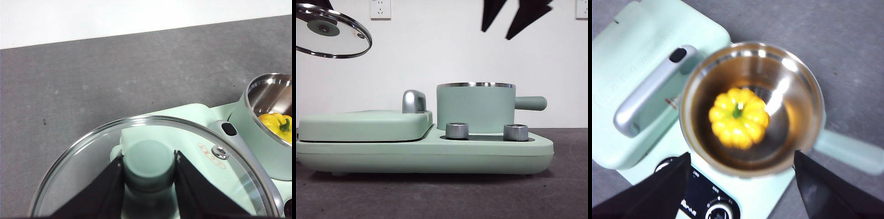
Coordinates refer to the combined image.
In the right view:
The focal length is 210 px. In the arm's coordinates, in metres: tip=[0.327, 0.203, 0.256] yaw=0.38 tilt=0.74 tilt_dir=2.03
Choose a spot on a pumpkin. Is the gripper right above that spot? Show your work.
Pumpkin: at (738, 117)
Where the gripper would land: (748, 169)
Error right in the image: about -0.013 m
Error up in the image: about 0.064 m
Image right, in the arm's axes = (cos(yaw), sin(yaw)) = (cos(0.38), sin(0.38)) = (0.929, 0.371)
Image up, in the arm's axes = (-sin(yaw), cos(yaw)) = (-0.371, 0.929)
Move = error right * image right + error up * image up = -0.013 * (0.929, 0.371) + 0.064 * (-0.371, 0.929) = (-0.036, 0.055) m
Goal = tip + move = (0.327, 0.203) + (-0.036, 0.055) = (0.291, 0.258) m
Length of the move = sqrt((-0.036)^2 + 0.055^2) = 0.066 m
Lined up (within 0.02 m)? 0.066 >= 0.02, so no
